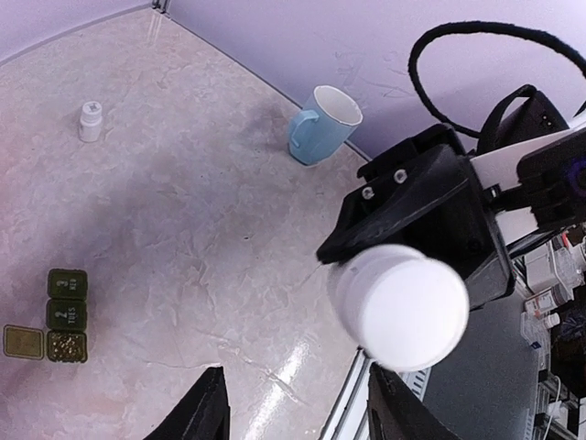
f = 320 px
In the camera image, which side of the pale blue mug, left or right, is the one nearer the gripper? Left.
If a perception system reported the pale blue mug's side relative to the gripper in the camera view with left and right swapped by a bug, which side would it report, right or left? Left.
